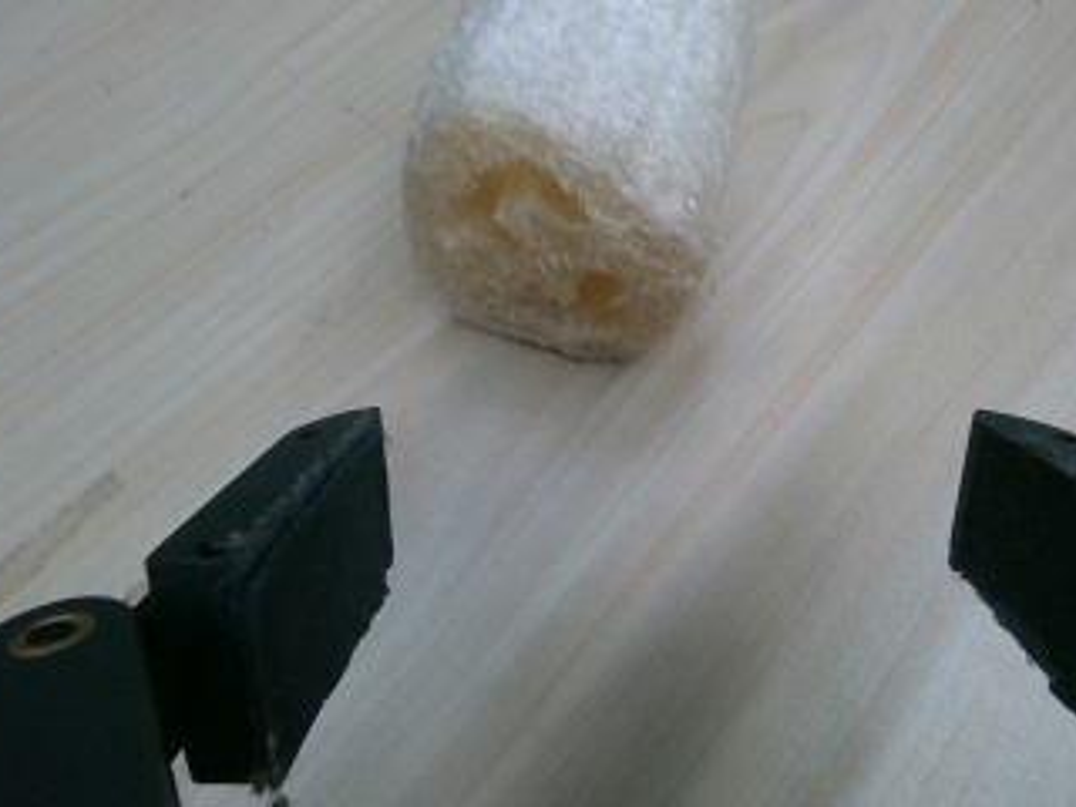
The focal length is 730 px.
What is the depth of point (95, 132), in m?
0.202
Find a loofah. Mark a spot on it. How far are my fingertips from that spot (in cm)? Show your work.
Where the fingertips would meet: pixel (671, 452), depth ~ 11.4 cm
Loofah: pixel (569, 173), depth ~ 11.7 cm
Forward = object depth - fingertip depth = 11.7 - 11.4 = 0.3 cm
Right of the fingertips ~ -1.6 cm
Down from the fingertips ~ -4.5 cm
Total distance = sqrt(forward**2 + right**2 + down**2) = sqrt(0.3**2 + (-1.6)**2 + (-4.5)**2) = 4.8 cm
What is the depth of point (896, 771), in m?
0.130
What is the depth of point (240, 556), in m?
0.064
